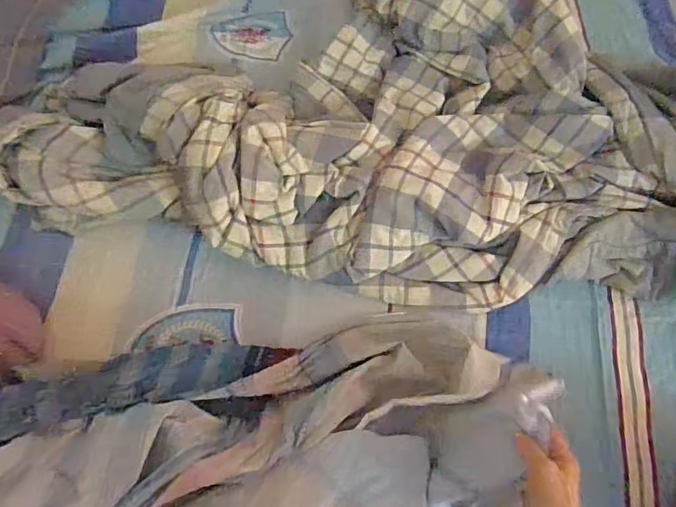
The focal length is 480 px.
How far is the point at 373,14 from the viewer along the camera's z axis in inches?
33.92

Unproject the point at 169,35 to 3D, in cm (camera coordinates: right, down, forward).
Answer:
(-31.2, -41.2, 90.8)

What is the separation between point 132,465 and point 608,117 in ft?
2.527

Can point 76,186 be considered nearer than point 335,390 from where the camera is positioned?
No

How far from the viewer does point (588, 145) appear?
69.6cm

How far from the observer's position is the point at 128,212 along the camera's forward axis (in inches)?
30.71

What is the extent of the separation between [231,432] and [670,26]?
1.018 m

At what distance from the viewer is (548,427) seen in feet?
1.708

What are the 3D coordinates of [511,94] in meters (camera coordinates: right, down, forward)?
(0.299, -0.273, 0.774)

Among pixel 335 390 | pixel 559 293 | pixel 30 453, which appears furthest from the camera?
pixel 559 293

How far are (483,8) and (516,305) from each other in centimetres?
50.7

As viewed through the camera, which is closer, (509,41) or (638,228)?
(638,228)

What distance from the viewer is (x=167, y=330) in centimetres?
76.2

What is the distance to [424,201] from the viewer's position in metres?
0.683

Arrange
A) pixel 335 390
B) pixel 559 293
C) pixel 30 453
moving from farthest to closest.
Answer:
pixel 559 293 > pixel 335 390 > pixel 30 453

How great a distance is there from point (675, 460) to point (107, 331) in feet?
2.700

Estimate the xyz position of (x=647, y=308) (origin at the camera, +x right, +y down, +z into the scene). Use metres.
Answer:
(0.479, 0.084, 0.704)

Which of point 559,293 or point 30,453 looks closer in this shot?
point 30,453

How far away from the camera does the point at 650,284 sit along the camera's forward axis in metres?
0.698

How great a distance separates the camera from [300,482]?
582 millimetres

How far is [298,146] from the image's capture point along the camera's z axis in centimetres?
71.2

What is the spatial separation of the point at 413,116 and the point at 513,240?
0.850 feet

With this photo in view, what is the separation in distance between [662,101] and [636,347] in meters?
0.378
